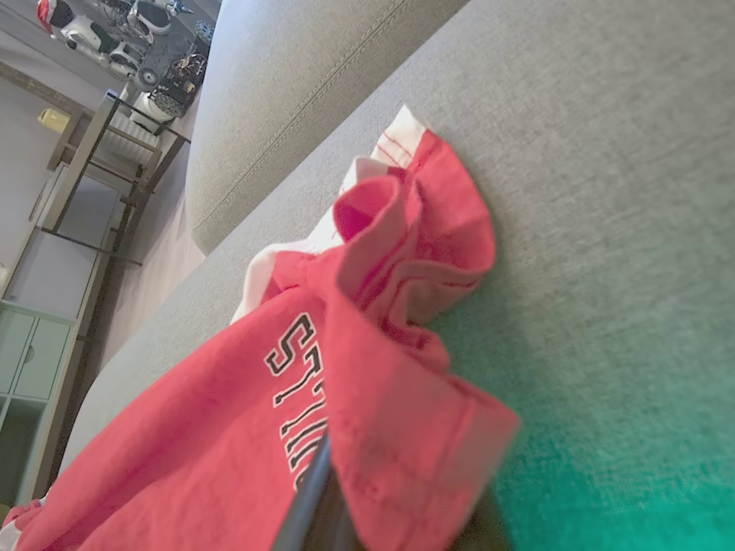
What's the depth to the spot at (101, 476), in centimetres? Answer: The camera is 13.4 cm from the spot at (101, 476).
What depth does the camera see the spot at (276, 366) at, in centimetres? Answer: It's roughly 12.2 cm from the lens.
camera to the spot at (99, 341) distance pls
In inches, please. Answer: It's roughly 87.6 in from the lens.
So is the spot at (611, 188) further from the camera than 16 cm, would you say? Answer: no
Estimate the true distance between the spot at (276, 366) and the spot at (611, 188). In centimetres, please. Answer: ~10.6 cm
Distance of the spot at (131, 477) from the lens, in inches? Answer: I'd estimate 5.2 in.
